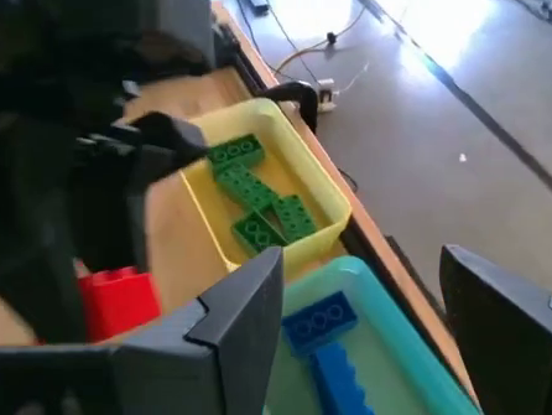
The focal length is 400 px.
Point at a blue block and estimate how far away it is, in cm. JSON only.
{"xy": [324, 320], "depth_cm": 35.6}
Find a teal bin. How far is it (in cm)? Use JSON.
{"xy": [410, 385], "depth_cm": 34.4}
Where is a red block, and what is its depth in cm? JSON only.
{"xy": [118, 291], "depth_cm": 15.8}
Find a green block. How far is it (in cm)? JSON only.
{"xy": [255, 233], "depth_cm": 40.0}
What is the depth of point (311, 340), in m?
0.350
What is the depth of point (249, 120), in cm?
47.0
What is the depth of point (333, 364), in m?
0.304
